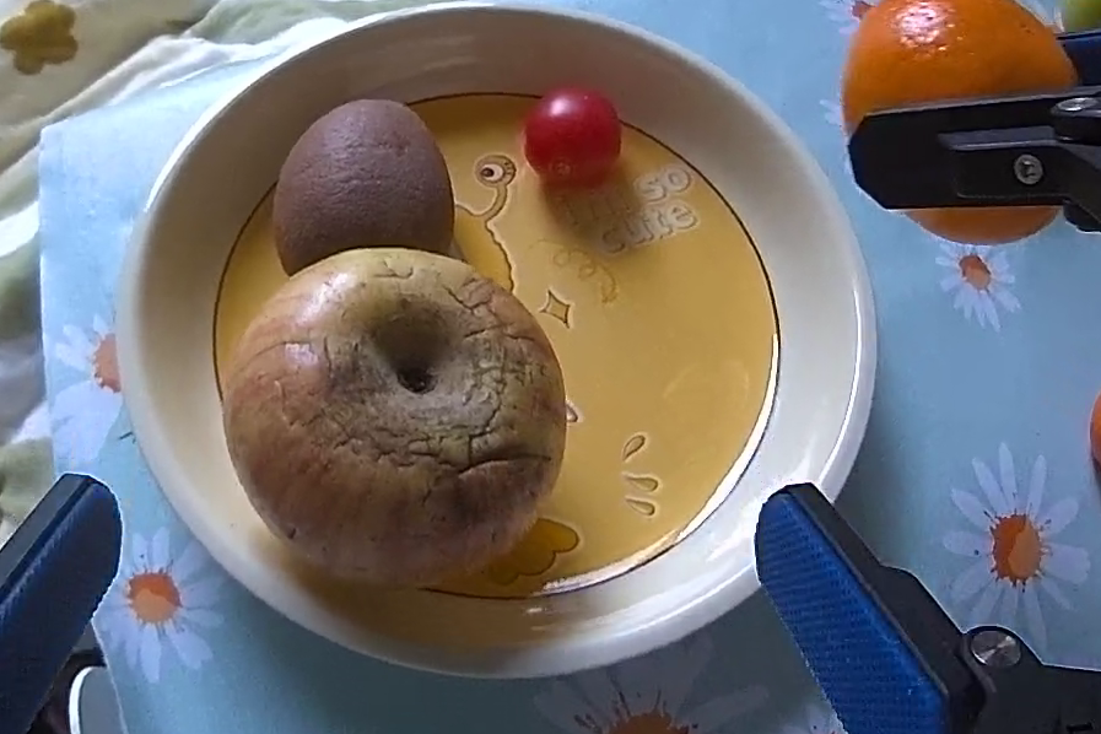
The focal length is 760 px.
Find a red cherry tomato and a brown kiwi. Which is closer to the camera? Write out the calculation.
Red cherry tomato: at (573, 138), depth ≈ 21.9 cm
Brown kiwi: at (365, 187), depth ≈ 19.2 cm
Compare the depths: 19.2 < 21.9
Closer: brown kiwi
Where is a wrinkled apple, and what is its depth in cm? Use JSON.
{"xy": [395, 416], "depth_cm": 13.2}
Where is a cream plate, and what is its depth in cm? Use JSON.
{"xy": [829, 303], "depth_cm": 19.0}
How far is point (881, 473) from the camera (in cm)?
19.0
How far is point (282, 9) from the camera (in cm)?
55.2
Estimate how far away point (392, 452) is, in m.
0.128
